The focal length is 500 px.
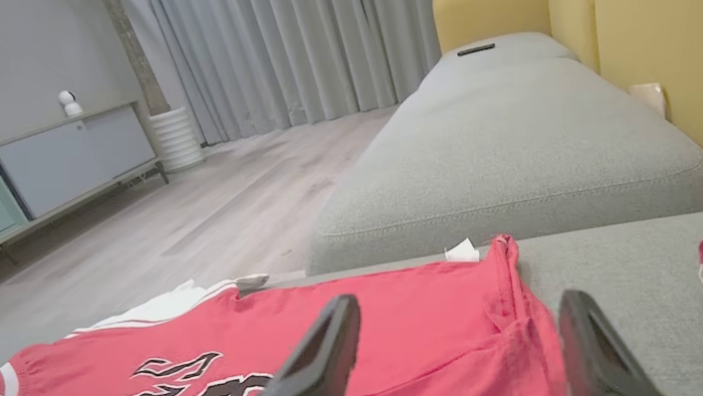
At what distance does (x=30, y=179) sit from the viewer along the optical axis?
242.2 centimetres

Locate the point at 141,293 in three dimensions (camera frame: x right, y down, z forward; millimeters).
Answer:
(-635, 301, 1641)

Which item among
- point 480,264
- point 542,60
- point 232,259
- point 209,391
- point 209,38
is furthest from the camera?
point 209,38

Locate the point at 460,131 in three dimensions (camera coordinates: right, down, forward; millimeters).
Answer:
(181, -112, 832)

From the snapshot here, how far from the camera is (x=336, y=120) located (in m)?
3.939

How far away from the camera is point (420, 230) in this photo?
0.617 m

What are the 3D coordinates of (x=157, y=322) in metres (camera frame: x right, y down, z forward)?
(-0.161, 0.106, 0.445)

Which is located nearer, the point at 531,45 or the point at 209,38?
the point at 531,45

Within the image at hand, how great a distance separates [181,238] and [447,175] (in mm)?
1611

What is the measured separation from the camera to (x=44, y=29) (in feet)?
10.441

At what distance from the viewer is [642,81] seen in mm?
951

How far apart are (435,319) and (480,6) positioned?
2.686m

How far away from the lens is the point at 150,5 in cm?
410.8

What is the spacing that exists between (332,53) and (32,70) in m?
1.772

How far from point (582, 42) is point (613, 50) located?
1.252 feet

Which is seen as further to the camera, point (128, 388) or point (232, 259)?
point (232, 259)

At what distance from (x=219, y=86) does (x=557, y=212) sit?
3.897 metres

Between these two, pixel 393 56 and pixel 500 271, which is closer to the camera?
pixel 500 271

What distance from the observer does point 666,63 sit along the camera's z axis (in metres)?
0.796

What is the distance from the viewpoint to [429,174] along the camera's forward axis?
697 millimetres

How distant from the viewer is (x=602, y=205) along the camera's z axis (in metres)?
0.548

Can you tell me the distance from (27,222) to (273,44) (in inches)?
84.47

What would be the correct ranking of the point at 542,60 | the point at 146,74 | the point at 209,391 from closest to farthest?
1. the point at 209,391
2. the point at 542,60
3. the point at 146,74
